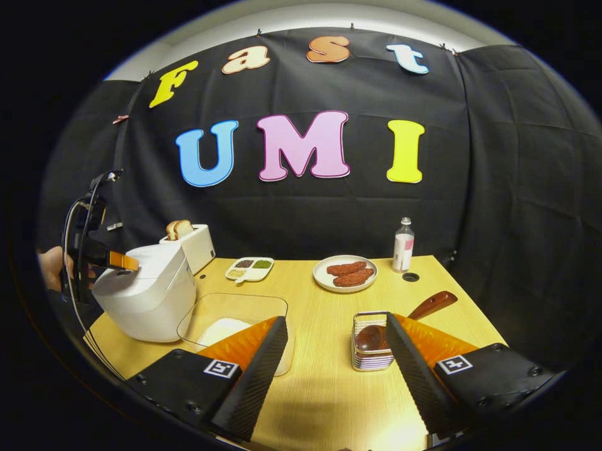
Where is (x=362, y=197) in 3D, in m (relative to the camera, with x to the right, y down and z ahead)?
(0.241, -0.126, 0.759)

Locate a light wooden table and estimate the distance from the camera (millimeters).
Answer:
[320, 376], 259 millimeters

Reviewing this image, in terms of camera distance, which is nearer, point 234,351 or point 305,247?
point 234,351

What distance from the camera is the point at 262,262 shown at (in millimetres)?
728

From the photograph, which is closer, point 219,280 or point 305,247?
point 219,280

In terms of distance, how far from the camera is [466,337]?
24.7 centimetres

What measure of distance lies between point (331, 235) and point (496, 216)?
729mm

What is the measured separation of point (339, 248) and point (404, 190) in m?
0.388

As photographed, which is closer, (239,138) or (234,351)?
(234,351)

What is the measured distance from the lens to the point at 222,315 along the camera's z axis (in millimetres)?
437

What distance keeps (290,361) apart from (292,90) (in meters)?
0.977

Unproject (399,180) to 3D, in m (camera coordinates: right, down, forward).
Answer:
(0.392, -0.215, 0.728)

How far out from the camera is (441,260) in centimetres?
81.2

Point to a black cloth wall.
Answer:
[496,188]

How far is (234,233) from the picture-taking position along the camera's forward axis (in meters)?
0.842

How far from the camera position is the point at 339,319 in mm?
413

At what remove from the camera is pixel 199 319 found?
0.401m

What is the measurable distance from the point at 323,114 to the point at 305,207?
1.405 feet

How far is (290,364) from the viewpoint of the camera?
293 mm
